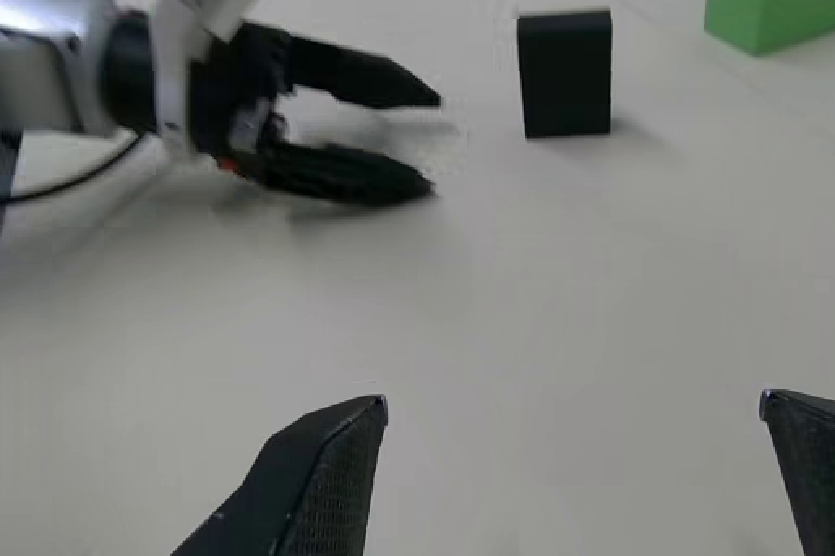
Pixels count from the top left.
distance camera the small black box
~305mm.
Determine the physical width of the small black box.
~44mm.
